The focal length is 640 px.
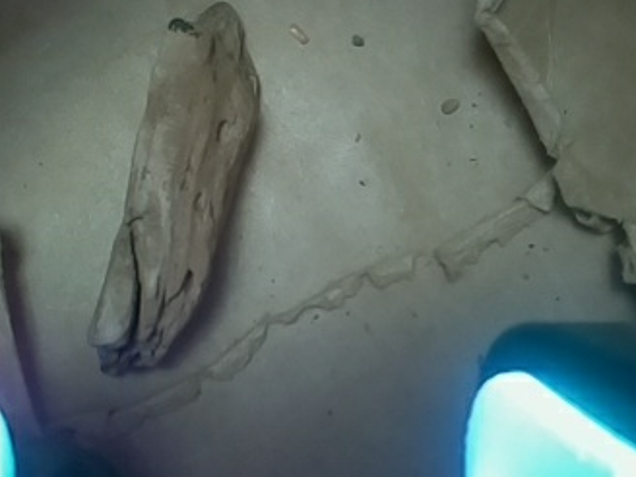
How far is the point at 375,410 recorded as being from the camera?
0.118 m

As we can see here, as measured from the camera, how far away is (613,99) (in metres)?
0.123

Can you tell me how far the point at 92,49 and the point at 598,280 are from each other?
10.3 cm

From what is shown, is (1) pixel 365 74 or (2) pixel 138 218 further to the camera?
(1) pixel 365 74

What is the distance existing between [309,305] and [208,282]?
0.019m

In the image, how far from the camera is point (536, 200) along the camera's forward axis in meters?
0.123

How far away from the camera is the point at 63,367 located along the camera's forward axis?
0.362ft

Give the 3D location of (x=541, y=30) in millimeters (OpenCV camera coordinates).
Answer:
(41, -38, 118)

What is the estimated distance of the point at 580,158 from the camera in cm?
12.2

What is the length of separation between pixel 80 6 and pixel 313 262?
0.065m

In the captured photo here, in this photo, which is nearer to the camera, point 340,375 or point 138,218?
point 138,218

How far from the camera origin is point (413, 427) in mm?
119

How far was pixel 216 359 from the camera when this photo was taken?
115 millimetres

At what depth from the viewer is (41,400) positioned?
0.110 metres

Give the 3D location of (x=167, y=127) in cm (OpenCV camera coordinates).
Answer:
(-2.4, -1.7, 9.9)

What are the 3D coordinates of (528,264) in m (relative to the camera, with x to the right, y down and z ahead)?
(0.038, 0.005, 0.123)

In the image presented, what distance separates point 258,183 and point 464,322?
1.75 inches

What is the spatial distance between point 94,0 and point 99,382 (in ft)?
0.232

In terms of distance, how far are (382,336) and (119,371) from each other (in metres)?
0.047

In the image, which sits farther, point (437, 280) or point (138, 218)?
point (437, 280)

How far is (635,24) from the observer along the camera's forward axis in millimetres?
125
